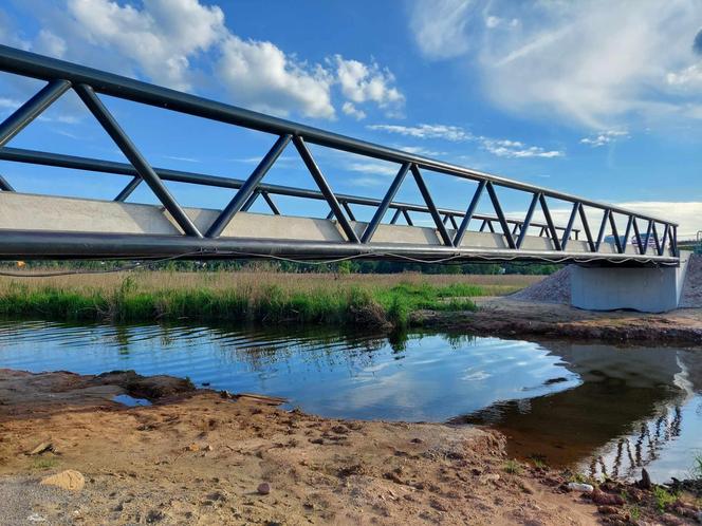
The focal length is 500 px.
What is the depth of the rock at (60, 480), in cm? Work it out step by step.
Endpoints: (42, 478), (85, 484)
Real size ~ 34.6 cm
Size in the image = sqrt((85 - 42)**2 + (484 - 478)**2) = 43 px
Depth = focal length * real size / size in the image = 500 * 34.6 / 43 = 402.3 cm
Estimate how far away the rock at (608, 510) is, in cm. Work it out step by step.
Endpoints: (597, 510), (618, 510)
Real size ~ 17.6 cm
Size in the image = 618 - 597 = 21 px
Depth = focal length * real size / size in the image = 500 * 17.6 / 21 = 419.0 cm
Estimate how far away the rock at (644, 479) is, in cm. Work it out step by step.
Endpoints: (644, 468), (644, 489)
Real size ~ 21.4 cm
Size in the image = 489 - 468 = 21 px
Depth = focal length * real size / size in the image = 500 * 21.4 / 21 = 509.5 cm
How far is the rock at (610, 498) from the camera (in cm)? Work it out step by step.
Endpoints: (591, 495), (624, 503)
Real size ~ 30.3 cm
Size in the image = sqrt((624 - 591)**2 + (503 - 495)**2) = 34 px
Depth = focal length * real size / size in the image = 500 * 30.3 / 34 = 445.6 cm
